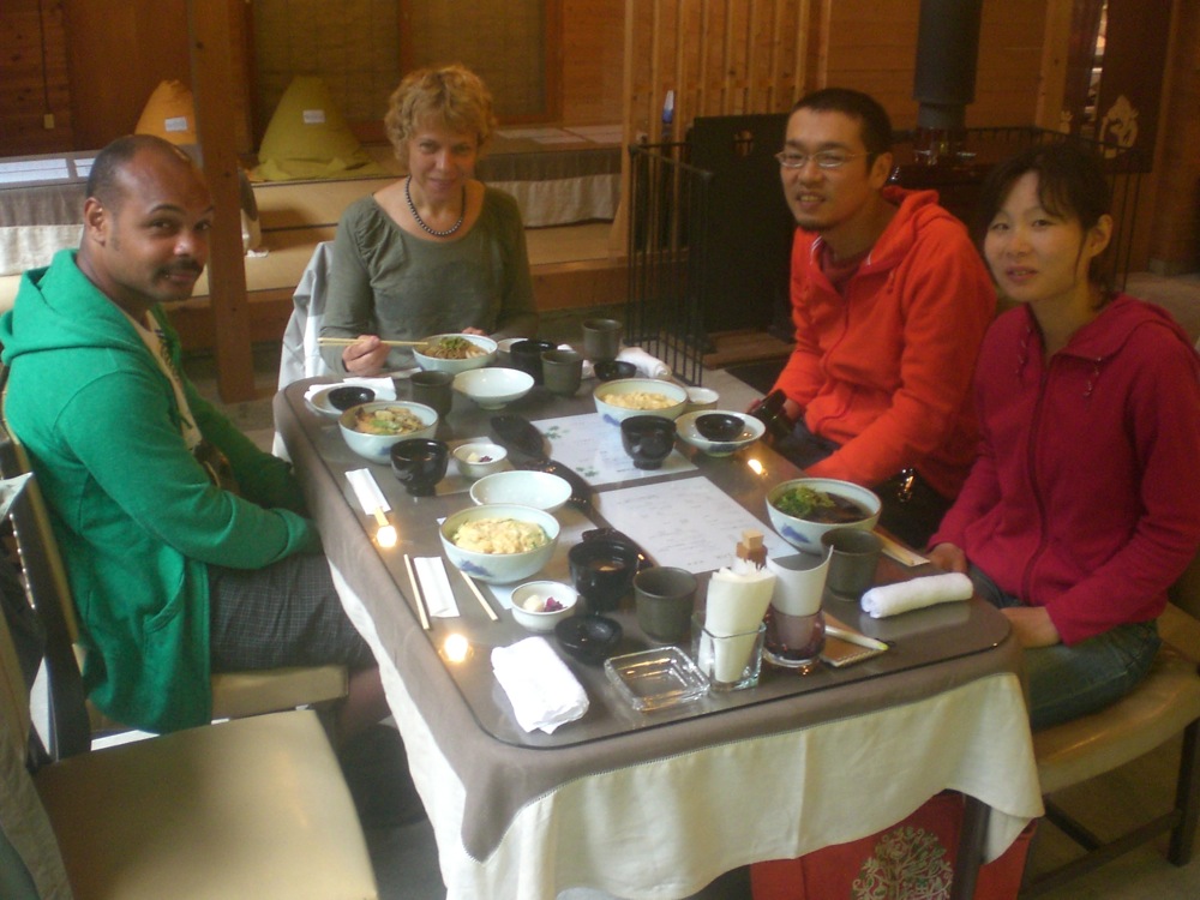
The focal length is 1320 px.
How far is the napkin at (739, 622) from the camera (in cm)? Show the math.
Edges: (747, 561), (716, 681)
Actual span: about 14.0 cm
Span in pixels = sqrt((747 - 716)^2 + (681 - 561)^2) = 124 px
Distance = focal length * actual span / span in pixels = 1320 * 14.0 / 124 = 149.0 cm
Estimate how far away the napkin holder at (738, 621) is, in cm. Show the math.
Edges: (747, 570), (722, 682)
Actual span: about 13.0 cm
Span in pixels = sqrt((747 - 722)^2 + (682 - 570)^2) = 115 px
Distance = focal length * actual span / span in pixels = 1320 * 13.0 / 115 = 149.2 cm
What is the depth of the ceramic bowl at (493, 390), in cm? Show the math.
Edges: (453, 387), (534, 382)
Actual span: about 14.4 cm
Span in pixels = sqrt((534 - 453)^2 + (387 - 382)^2) = 81 px
Distance = focal length * actual span / span in pixels = 1320 * 14.4 / 81 = 234.7 cm
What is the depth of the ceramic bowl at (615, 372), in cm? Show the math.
Edges: (594, 373), (636, 366)
Actual span: about 7.9 cm
Span in pixels = sqrt((636 - 594)^2 + (373 - 366)^2) = 43 px
Distance = focal length * actual span / span in pixels = 1320 * 7.9 / 43 = 242.5 cm
